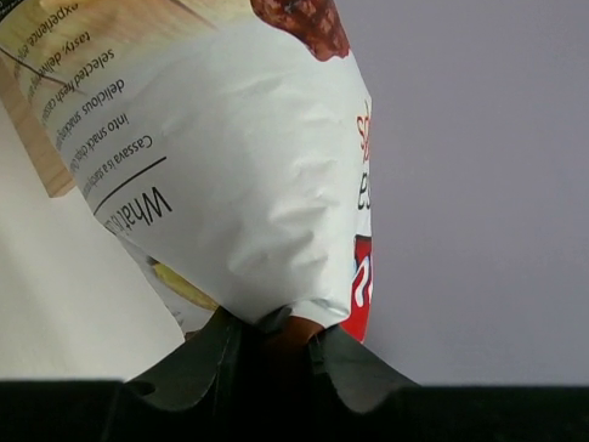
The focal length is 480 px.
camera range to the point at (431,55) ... 624 millimetres
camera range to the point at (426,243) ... 674 millimetres
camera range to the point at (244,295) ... 107 millimetres
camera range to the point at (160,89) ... 107 millimetres
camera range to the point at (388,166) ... 679 millimetres
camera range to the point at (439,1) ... 607 millimetres
